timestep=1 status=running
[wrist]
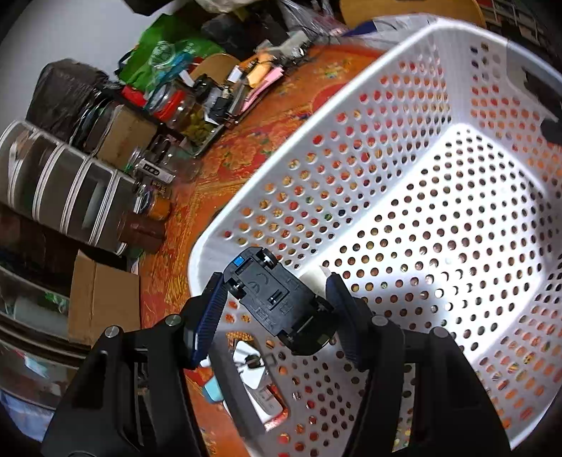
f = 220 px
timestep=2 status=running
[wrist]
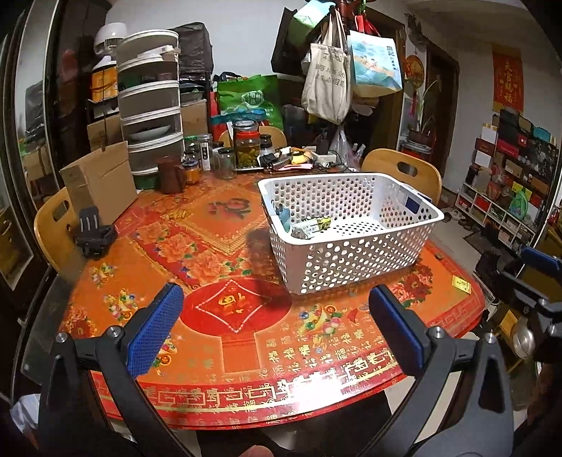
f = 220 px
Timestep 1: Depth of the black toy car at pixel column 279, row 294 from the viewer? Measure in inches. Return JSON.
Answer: {"result_in": 4.2}
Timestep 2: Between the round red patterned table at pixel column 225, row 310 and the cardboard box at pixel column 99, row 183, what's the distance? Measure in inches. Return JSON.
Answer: {"result_in": 18.8}
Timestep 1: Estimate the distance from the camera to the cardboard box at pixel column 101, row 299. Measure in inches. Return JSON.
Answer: {"result_in": 15.1}
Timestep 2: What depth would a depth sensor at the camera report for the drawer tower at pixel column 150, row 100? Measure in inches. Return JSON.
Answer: {"result_in": 21.4}
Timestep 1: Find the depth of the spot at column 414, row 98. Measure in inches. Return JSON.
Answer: {"result_in": 5.2}
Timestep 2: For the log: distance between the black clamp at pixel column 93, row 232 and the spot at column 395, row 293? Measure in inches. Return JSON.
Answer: {"result_in": 25.6}
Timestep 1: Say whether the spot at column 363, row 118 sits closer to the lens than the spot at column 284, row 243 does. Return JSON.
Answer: {"result": true}
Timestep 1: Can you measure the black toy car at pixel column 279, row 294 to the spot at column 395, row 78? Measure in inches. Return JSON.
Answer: {"result_in": 6.6}
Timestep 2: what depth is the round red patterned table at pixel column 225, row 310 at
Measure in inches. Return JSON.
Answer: {"result_in": 12.5}
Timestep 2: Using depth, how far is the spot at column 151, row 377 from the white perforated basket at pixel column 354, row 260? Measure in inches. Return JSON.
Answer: {"result_in": 13.1}
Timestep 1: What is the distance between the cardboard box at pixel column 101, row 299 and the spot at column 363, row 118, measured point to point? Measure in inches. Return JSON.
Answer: {"result_in": 24.4}
